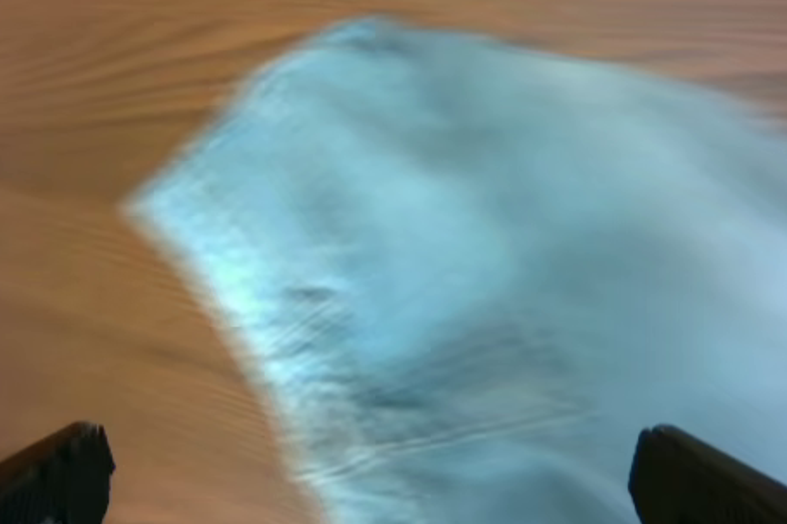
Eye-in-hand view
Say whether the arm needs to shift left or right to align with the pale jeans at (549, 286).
Right.
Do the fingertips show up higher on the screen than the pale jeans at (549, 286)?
No.
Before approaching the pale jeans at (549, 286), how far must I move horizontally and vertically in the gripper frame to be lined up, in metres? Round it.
Right 0.08 m, then down 0.05 m.
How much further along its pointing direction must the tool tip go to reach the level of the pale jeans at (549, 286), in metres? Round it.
About 0.16 m.
